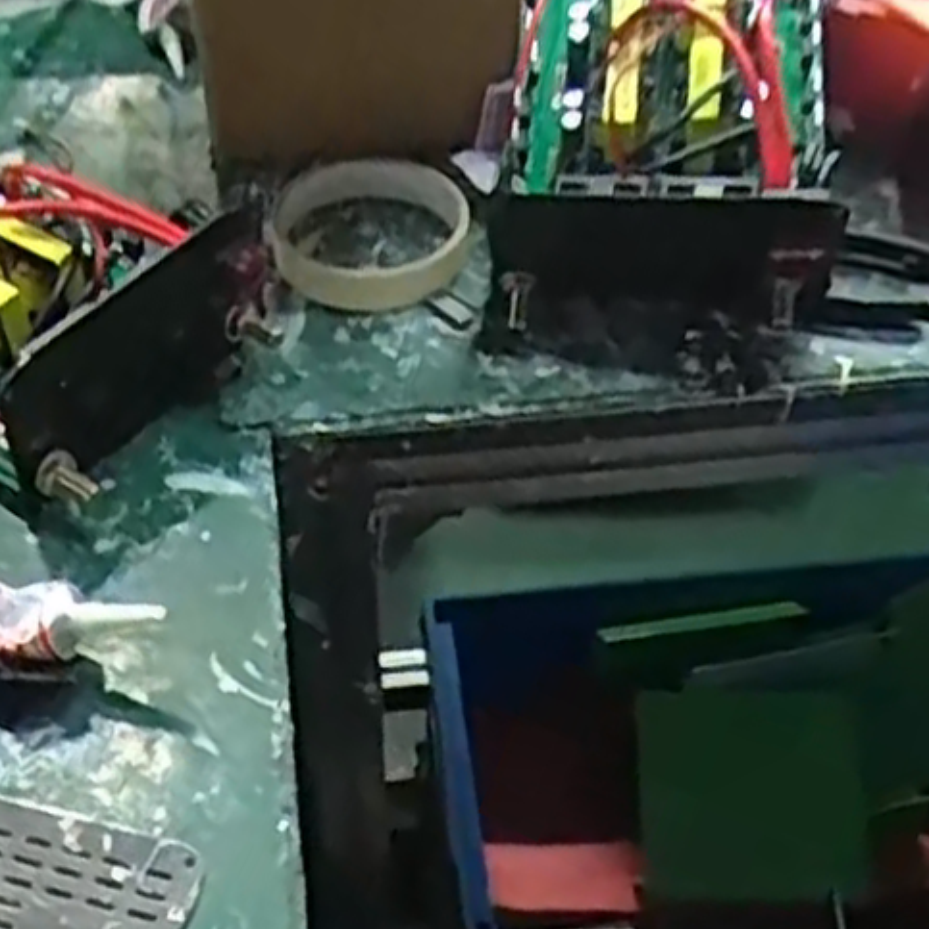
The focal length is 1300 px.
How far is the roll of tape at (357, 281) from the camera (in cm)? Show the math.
Edge pixels: (267, 236), (470, 236)
True size ~ 8.9 cm
Apparent size = 470 - 267 = 203 px
Distance from the camera = focal length * true size / apparent size = 1300 * 8.9 / 203 = 57.0 cm
